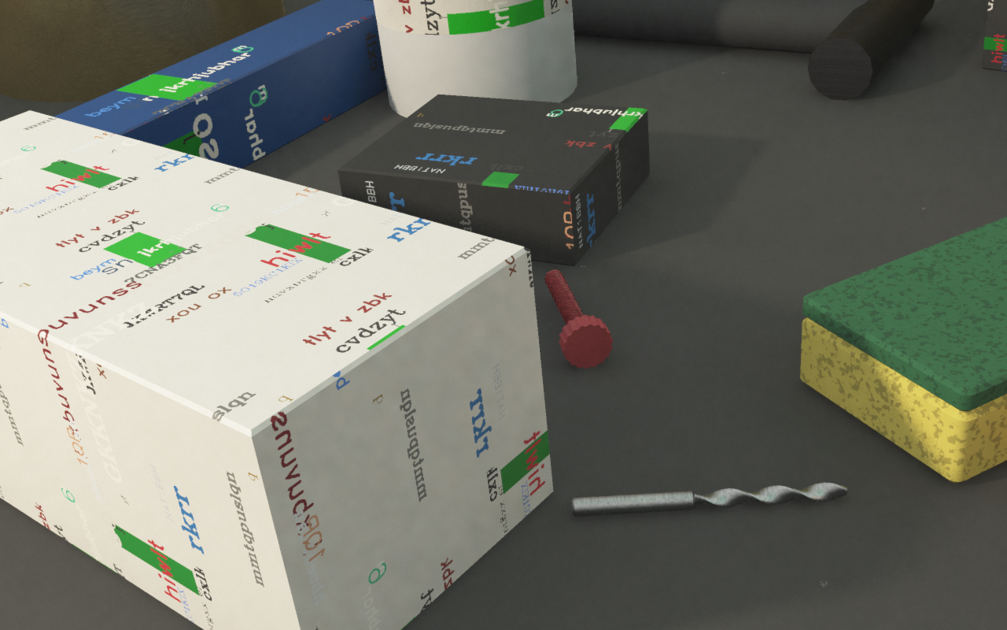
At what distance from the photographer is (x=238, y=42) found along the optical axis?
0.519 m

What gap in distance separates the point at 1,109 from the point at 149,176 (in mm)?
330

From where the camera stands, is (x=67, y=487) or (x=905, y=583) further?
(x=67, y=487)

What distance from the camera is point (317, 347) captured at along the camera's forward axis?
22.4 cm

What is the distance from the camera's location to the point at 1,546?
28.9 cm

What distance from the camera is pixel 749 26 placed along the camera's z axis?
1.768 feet

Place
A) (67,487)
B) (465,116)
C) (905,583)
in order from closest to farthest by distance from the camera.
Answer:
(905,583) < (67,487) < (465,116)

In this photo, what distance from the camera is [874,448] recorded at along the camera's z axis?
0.289 metres

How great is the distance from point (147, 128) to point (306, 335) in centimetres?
24.6

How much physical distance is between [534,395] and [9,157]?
0.172 metres

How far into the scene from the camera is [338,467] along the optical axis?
22.1 cm

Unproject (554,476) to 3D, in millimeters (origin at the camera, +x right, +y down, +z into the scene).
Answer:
(13, 40, 292)

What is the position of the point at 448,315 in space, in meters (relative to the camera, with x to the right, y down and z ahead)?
(-0.011, 0.000, 0.236)

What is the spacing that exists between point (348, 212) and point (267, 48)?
257mm

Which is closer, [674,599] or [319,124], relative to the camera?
[674,599]

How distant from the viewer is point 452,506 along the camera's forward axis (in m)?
0.254

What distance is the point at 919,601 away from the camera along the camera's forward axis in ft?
0.801
